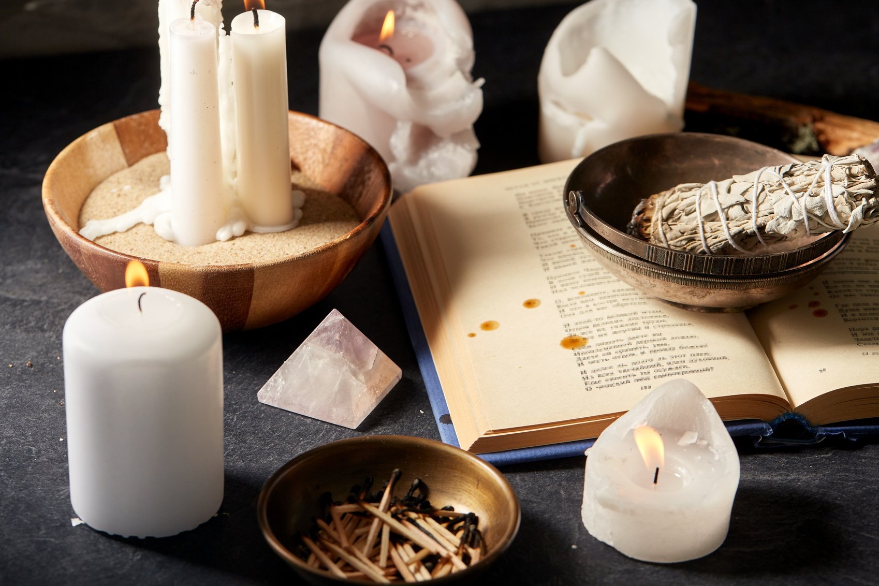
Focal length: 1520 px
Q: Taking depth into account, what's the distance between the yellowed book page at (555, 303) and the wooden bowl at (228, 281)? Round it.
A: The wooden bowl at (228, 281) lies at a distance from the yellowed book page at (555, 303) of about 6 in.
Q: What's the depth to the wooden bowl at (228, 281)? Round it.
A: Along the camera's viewing axis, the wooden bowl at (228, 281) is 25 in out.
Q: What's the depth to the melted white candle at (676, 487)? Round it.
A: The photo places the melted white candle at (676, 487) at a depth of 23 in.
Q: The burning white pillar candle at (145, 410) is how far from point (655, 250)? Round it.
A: Point (655, 250) and the burning white pillar candle at (145, 410) are 9 in apart.
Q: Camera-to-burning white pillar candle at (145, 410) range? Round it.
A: Relative to the camera, the burning white pillar candle at (145, 410) sits at a depth of 22 in.
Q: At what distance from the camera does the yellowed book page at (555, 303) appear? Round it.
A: From the lens, the yellowed book page at (555, 303) is about 27 in away.
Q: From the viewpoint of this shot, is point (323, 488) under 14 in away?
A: No
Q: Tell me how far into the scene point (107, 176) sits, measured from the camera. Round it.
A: The z-distance from the camera to point (107, 176) is 29 in.
